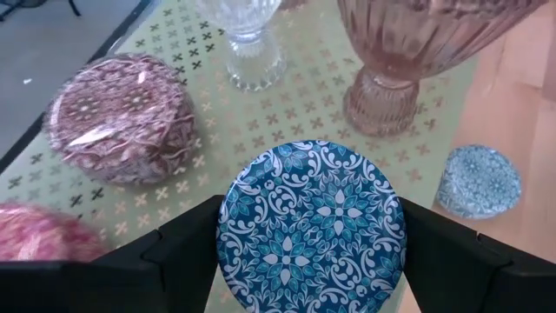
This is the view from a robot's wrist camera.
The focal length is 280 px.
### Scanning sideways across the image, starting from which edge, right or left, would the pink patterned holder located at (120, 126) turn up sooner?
left

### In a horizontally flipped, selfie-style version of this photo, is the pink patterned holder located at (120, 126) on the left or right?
right

